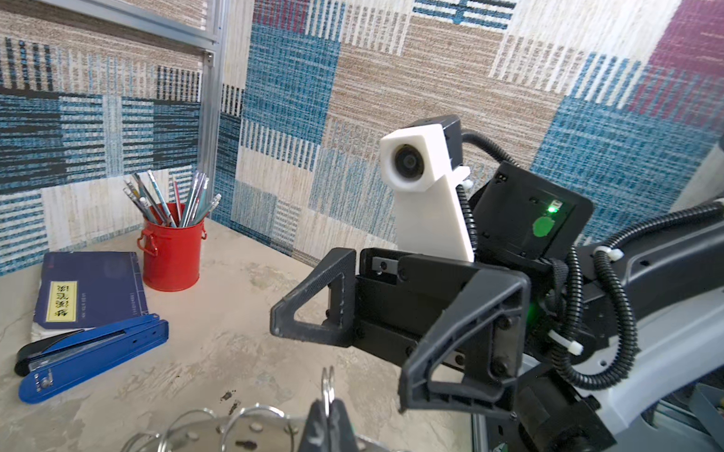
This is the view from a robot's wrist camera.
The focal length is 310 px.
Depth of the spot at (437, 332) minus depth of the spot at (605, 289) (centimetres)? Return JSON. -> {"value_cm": -12.2}
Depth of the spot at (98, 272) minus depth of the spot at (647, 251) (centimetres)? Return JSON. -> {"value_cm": 19.1}
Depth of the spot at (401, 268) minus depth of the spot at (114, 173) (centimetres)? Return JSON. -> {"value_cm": -36.5}
